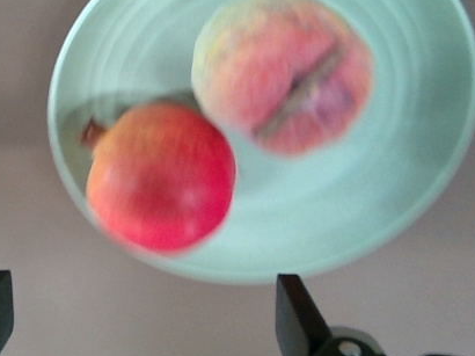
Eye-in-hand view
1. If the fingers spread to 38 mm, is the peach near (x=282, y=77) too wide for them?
yep
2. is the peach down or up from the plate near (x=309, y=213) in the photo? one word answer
up
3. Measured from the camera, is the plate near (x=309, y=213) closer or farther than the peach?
farther
